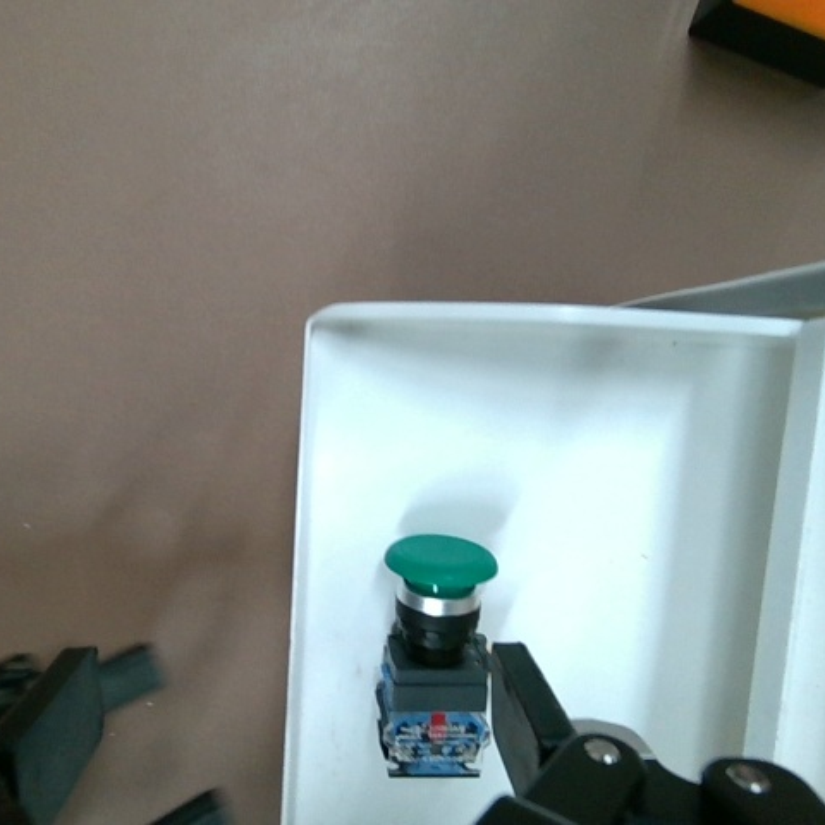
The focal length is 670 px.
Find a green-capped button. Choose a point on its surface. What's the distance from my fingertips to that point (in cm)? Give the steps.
Where the fingertips would meet: at (295, 657), depth ≈ 16.4 cm
Green-capped button: at (440, 566), depth ≈ 22.0 cm
Ahead = object depth - fingertip depth = 22.0 - 16.4 = 5.6 cm
Right of the fingertips ≈ 4.4 cm
Down from the fingertips ≈ -1.0 cm
Straight-line distance = sqrt(ahead^2 + right^2 + down^2) = sqrt(5.6^2 + 4.4^2 + (-1.0)^2) = 7.2 cm
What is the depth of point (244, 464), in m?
0.328
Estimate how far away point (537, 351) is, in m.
0.243
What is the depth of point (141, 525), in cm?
32.8
